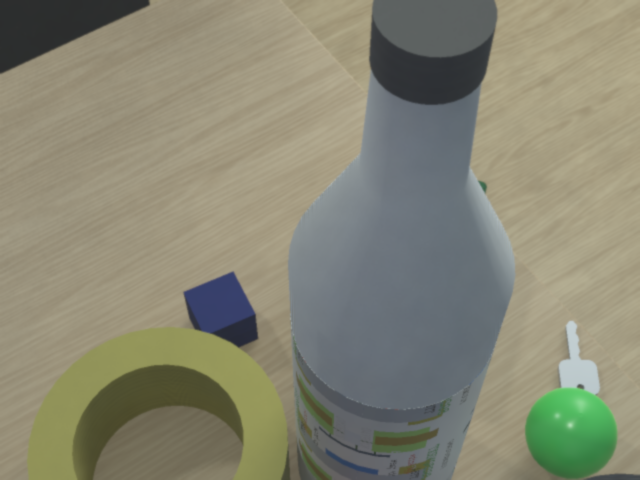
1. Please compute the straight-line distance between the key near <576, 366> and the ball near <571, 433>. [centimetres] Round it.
7 cm
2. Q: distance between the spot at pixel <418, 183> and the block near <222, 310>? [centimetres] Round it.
25 cm
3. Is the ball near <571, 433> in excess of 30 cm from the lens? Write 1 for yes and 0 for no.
1
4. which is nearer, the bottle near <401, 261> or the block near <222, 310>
the bottle
